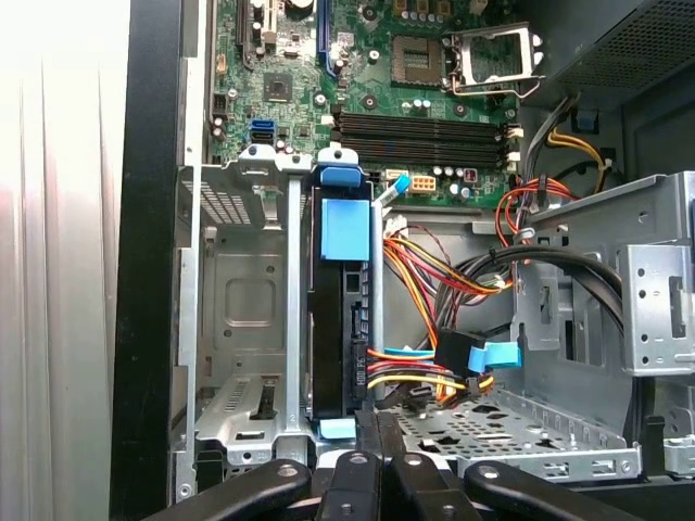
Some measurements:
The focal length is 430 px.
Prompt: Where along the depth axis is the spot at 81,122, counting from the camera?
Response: It's about 0.321 m away.

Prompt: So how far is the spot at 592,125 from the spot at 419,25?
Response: I'd say 0.174 m.

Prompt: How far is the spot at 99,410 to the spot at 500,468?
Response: Just about 0.302 m.

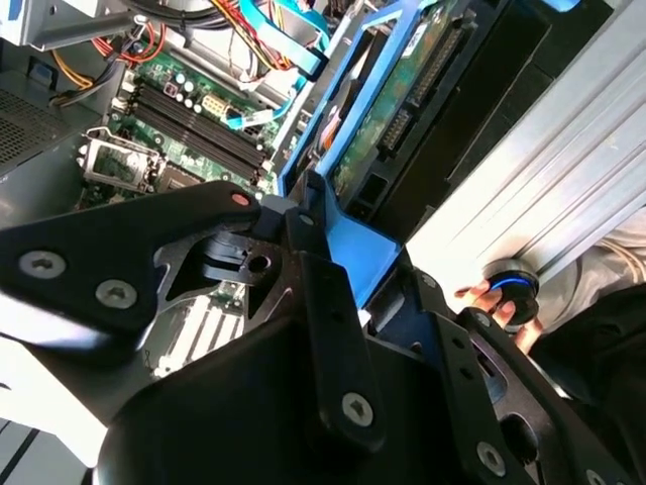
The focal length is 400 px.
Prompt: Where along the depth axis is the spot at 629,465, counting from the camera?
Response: It's about 0.556 m away.

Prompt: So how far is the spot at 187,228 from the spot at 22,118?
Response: I'd say 0.344 m.

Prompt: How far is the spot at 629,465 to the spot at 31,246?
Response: Just about 0.754 m.

